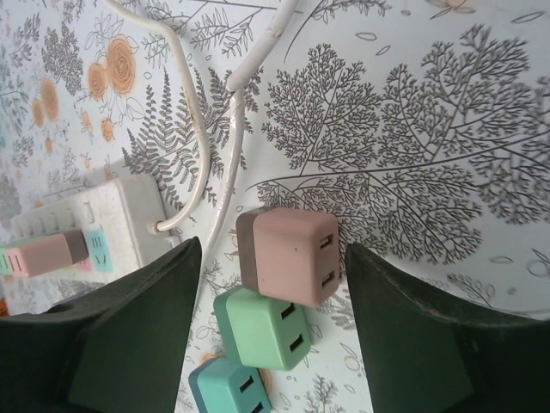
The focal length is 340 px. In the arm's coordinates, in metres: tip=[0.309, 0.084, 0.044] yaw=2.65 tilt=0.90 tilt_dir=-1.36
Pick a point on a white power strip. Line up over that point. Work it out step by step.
White power strip: at (113, 212)
Going straight down, the gripper lands at: (278, 246)
Gap right in the picture ≈ -0.144 m
Gap up in the picture ≈ -0.007 m (as if seen from straight overhead; perspective puts the point's pixel above the landing spot)
Picture right, in the arm's axes = (cos(yaw), sin(yaw)) = (cos(2.65), sin(2.65)) = (-0.882, 0.472)
Picture up, in the arm's axes = (-sin(yaw), cos(yaw)) = (-0.472, -0.882)
Move = gap right × picture right + gap up × picture up = -0.144 × (-0.882, 0.472) + (-0.007) × (-0.472, -0.882) = (0.130, -0.062) m
New position = tip + move = (0.309, 0.084) + (0.130, -0.062) = (0.439, 0.022) m
Distance to move = √(0.130² + (-0.062)²) = 0.144 m
Lined up before the move (within 0.02 m)? 0.144 ≥ 0.02, so no
